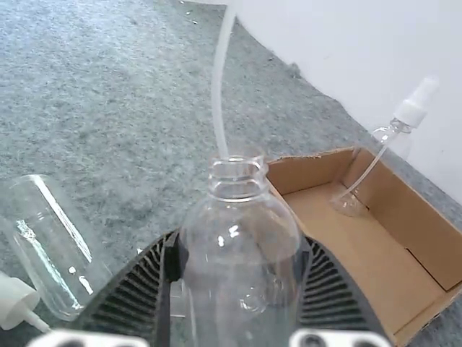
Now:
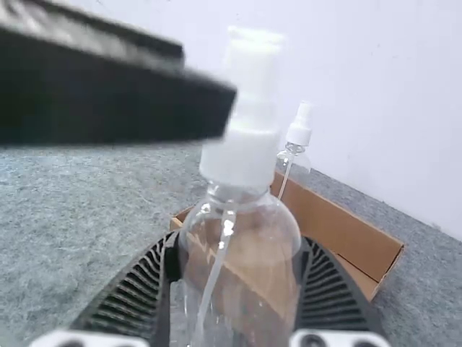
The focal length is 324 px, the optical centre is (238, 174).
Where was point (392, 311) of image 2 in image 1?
[452, 322]
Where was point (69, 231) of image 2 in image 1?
[149, 153]
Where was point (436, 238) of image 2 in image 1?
out of view
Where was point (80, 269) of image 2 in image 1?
[156, 192]
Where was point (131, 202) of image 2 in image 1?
[208, 139]
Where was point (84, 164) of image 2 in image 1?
[169, 91]
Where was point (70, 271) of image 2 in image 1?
[146, 191]
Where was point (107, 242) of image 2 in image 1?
[182, 173]
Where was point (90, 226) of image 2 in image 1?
[169, 153]
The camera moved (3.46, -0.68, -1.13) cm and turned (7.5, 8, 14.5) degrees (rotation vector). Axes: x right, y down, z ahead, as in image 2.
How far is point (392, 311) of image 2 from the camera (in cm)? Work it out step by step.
In image 1: (452, 322)
Lens distortion: small
With the camera's turn undone = (452, 322) rotated by (-7.5, -8, -14.5) degrees = (436, 308)
Shift in x = 436 - 392 = 44 px
Pixels from centre = 436 - 238 = 198 px
Depth = (focal length × move right - pixels from centre × move ahead) / shift = (324 × 3.46 - 198 × (-1.13)) / 44 = (1121.04 - (-223.74)) / 44 = 1344.78 / 44 = 30.6 cm
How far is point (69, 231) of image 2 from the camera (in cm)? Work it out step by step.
In image 1: (149, 153)
Lens distortion: small
With the camera's turn undone = (149, 153) rotated by (-7.5, -8, -14.5) degrees = (101, 225)
Shift in x = 101 - 69 = 32 px
Pixels from centre = 101 - 238 = -137 px
Depth = (focal length × move right - pixels from centre × move ahead) / shift = (324 × 3.46 - (-137) × (-1.13)) / 32 = (1121.04 - 154.81) / 32 = 966.23 / 32 = 30.2 cm
